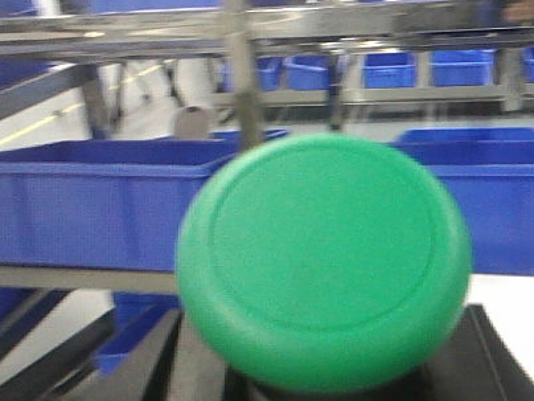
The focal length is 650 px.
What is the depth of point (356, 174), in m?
0.088
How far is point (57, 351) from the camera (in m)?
1.587
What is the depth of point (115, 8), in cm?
136.8
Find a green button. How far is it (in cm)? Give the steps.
Position in the image: (323, 261)
Edges: (177, 264), (469, 264)
Size in pixels = 469 - 177 = 292 px
Real size ≈ 3.7 cm
Distance from the camera = focal length · real size / size in pixels = 650 · 3.7 / 292 = 8.2 cm
